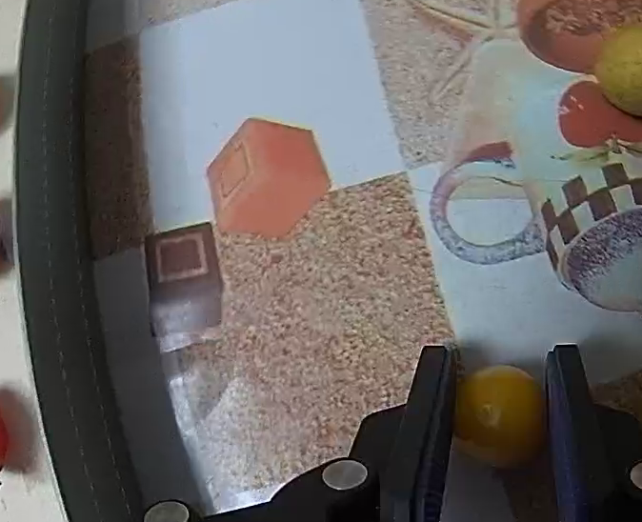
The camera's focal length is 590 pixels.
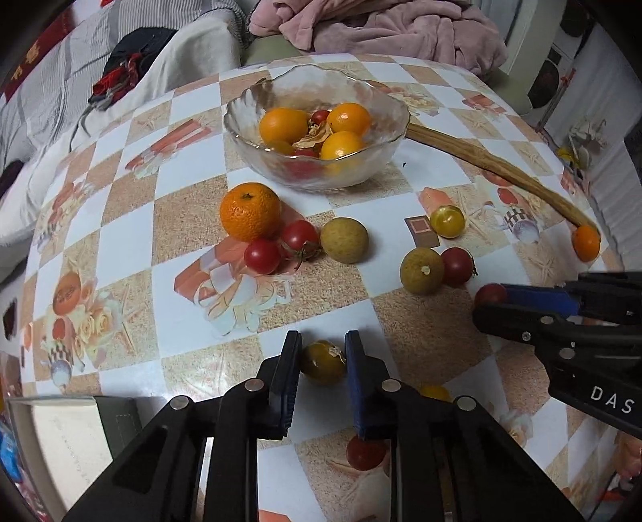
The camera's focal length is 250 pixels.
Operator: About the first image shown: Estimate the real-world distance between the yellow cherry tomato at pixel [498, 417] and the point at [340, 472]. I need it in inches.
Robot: Roughly 1.6 inches in a straight line.
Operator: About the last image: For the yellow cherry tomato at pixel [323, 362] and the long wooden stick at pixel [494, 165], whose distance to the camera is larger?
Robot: The long wooden stick is further away.
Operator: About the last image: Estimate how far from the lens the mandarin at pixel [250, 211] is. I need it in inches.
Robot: Somewhere near 5.0 inches.
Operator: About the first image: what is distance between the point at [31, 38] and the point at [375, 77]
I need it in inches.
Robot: I get 3.6 inches.
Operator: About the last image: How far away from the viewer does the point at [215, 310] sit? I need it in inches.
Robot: Depth: 5.3 inches.
